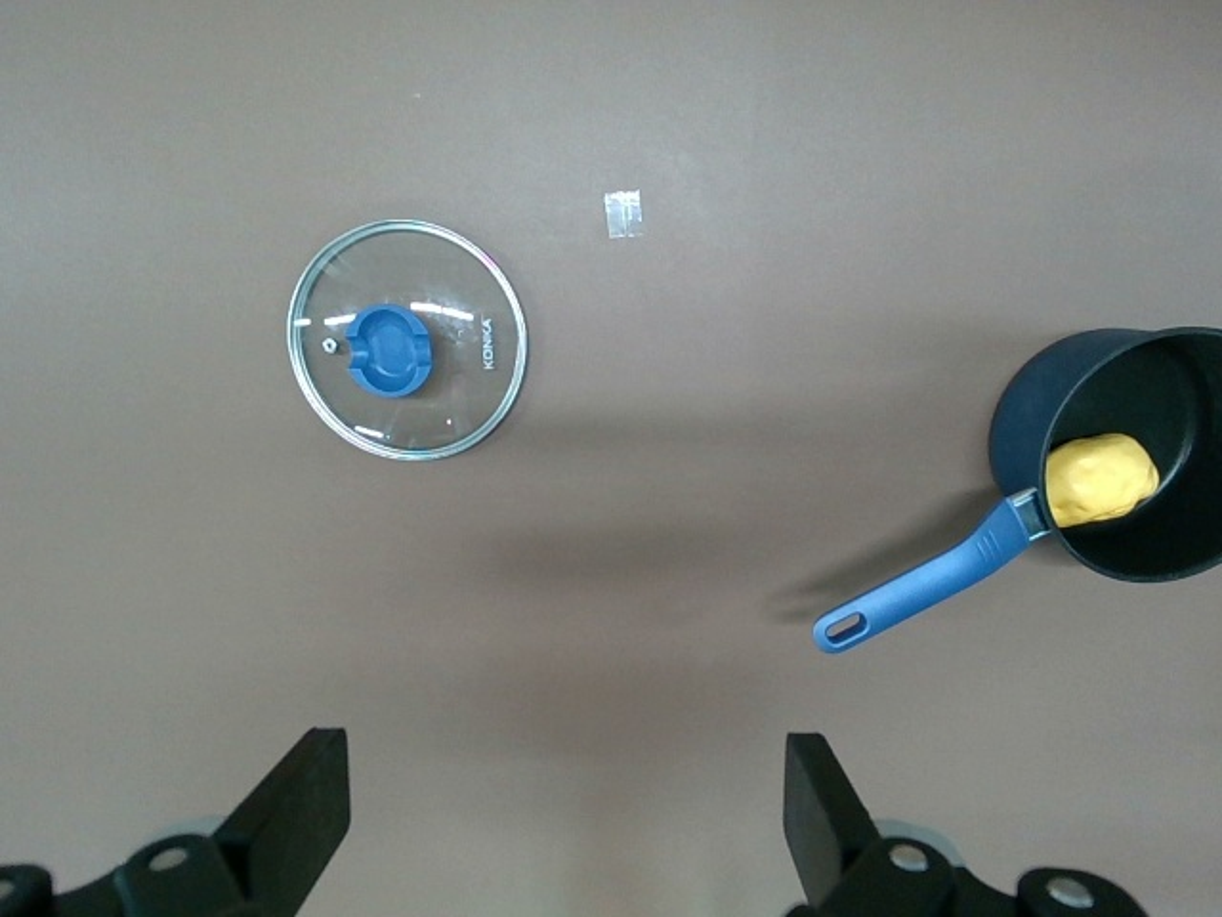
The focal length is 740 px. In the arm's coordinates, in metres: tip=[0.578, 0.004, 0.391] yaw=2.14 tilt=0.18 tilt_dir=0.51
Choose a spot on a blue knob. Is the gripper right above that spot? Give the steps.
Blue knob: pixel (388, 339)
Where the gripper would land: (607, 406)
Offset right in the image ≈ -0.143 m
Offset up in the image ≈ 0.058 m
Image right, in the arm's axes = (cos(yaw), sin(yaw)) = (cos(2.14), sin(2.14)) = (-0.539, 0.842)
Image up, in the arm's axes = (-sin(yaw), cos(yaw)) = (-0.842, -0.539)
Move = offset right × image right + offset up × image up = -0.143 × (-0.539, 0.842) + 0.058 × (-0.842, -0.539) = (0.028, -0.152) m
Goal = tip + move = (0.578, 0.004) + (0.028, -0.152) = (0.606, -0.148) m
Distance to move = √(0.028² + (-0.152)²) = 0.155 m
Lined up (within 0.02 m)? 0.155 ≥ 0.02, so no
